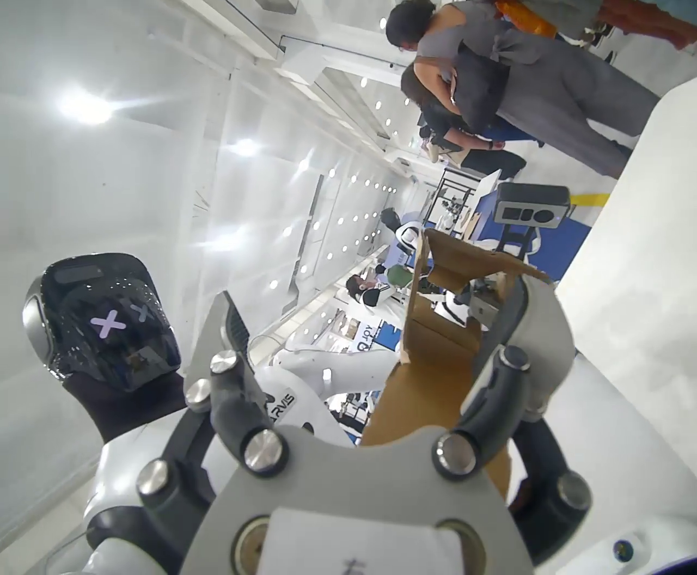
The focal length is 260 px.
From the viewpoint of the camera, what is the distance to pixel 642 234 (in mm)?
485

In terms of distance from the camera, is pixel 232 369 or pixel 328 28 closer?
pixel 232 369

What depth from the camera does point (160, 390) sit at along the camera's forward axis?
344 mm

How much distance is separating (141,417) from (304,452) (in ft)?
1.348

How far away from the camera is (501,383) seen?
0.234ft

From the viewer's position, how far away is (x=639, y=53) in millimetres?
1793

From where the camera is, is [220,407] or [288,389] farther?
[288,389]

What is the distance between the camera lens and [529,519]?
0.064 meters

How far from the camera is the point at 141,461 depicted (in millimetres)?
261

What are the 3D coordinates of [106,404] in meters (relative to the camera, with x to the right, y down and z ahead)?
(-0.346, 0.179, 0.307)

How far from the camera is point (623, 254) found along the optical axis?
1.681ft

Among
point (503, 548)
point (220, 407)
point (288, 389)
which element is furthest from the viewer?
point (288, 389)

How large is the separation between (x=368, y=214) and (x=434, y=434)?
7097 mm

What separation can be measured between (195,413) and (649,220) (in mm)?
731

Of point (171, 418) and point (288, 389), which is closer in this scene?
point (171, 418)

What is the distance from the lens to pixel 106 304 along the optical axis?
1.095 ft

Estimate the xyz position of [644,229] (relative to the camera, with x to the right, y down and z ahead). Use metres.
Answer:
(0.535, -0.077, 0.486)

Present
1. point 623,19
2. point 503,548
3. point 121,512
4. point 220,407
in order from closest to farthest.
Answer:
point 503,548, point 220,407, point 121,512, point 623,19

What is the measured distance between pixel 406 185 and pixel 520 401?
7.325 m

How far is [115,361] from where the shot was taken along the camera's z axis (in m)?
0.318

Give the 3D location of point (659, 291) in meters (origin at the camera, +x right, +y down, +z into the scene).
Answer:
(0.473, 0.036, 0.404)

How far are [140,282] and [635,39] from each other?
11.404 ft

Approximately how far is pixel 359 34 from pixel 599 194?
3787 mm
